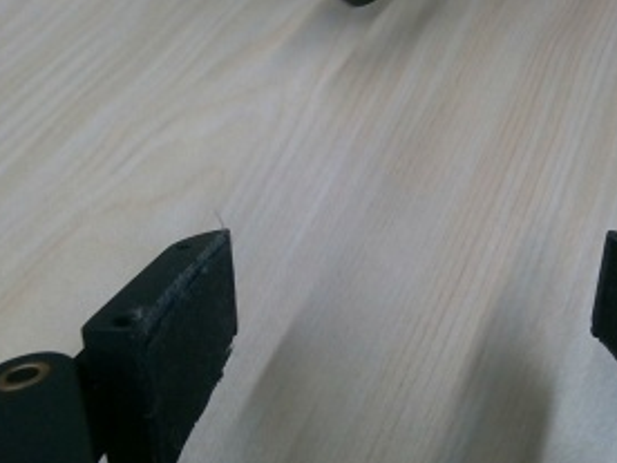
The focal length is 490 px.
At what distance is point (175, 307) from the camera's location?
7.5cm

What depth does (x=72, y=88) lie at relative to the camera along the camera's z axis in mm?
172

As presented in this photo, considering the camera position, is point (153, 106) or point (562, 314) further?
point (153, 106)

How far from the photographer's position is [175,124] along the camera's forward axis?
0.160m

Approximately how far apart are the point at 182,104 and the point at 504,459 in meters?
0.139

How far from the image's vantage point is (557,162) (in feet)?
0.449

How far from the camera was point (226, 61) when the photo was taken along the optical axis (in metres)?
0.171

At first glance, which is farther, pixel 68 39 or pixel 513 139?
pixel 68 39

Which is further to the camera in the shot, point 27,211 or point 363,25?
point 363,25

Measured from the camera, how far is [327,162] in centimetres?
14.6

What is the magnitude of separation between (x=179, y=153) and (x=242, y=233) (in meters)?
0.036

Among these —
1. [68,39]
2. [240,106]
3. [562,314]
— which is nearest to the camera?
[562,314]

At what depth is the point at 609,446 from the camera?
101mm

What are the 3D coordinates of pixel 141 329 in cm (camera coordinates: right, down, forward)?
(-2.2, 1.3, 6.7)

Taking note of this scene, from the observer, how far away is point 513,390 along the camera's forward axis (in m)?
0.110

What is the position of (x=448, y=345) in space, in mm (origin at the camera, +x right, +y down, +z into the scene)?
(35, 28, 117)

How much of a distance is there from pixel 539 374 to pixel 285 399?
61 mm

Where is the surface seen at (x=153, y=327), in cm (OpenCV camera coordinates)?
(-2.1, 1.3, 6.9)

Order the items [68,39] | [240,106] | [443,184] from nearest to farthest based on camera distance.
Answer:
[443,184], [240,106], [68,39]

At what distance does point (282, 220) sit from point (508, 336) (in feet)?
0.222

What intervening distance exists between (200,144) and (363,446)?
0.099 meters

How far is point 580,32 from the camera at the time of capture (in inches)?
6.32

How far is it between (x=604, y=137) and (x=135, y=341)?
142 mm
